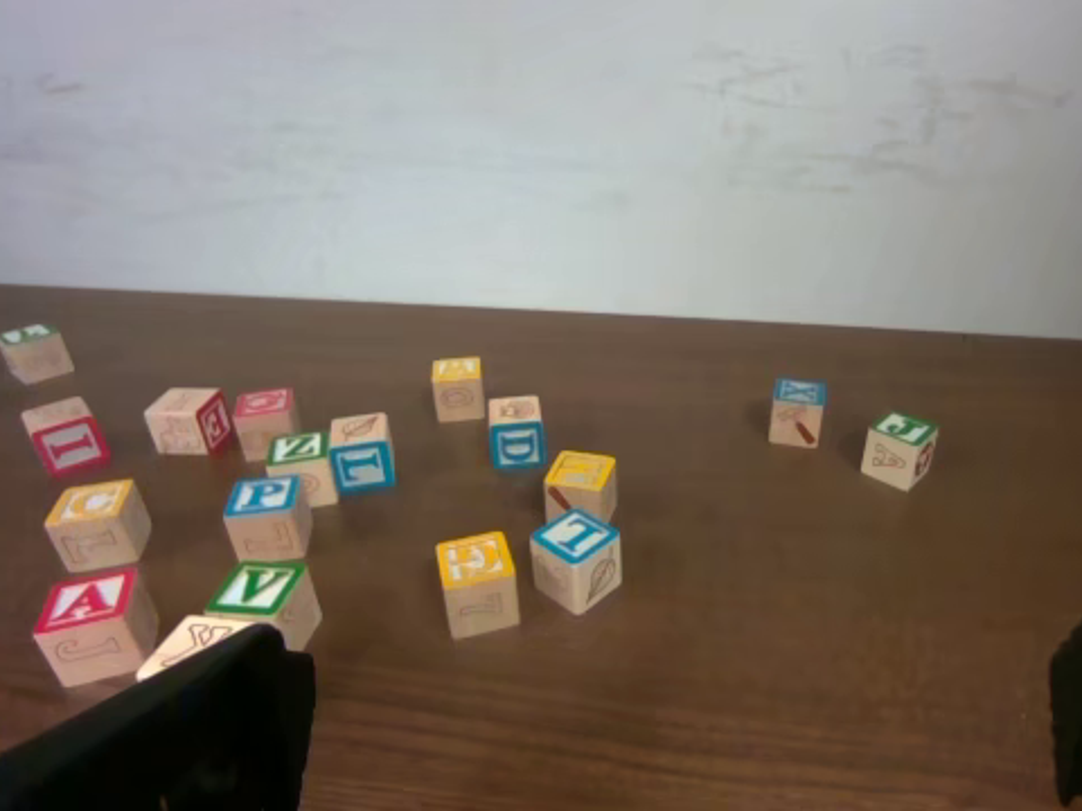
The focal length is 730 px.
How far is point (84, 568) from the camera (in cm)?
35.3
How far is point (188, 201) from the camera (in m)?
0.630
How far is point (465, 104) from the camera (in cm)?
57.0
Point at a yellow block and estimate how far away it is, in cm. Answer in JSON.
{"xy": [472, 559], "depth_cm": 31.8}
